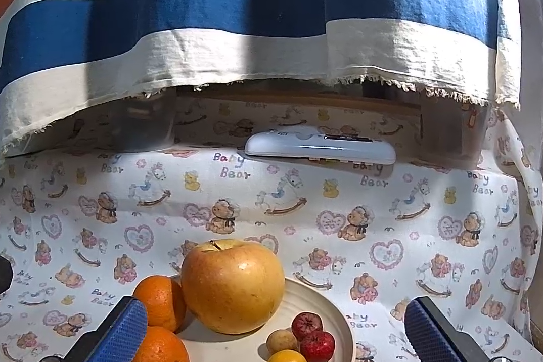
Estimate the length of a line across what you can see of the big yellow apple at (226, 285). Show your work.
True span: about 8.1 cm
Endpoints: (180, 281), (283, 291)
Apparent span = sqrt((283 - 180)^2 + (291 - 281)^2) = 103 px
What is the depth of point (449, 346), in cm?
7.3
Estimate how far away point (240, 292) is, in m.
0.22
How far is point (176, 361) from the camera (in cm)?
17.1
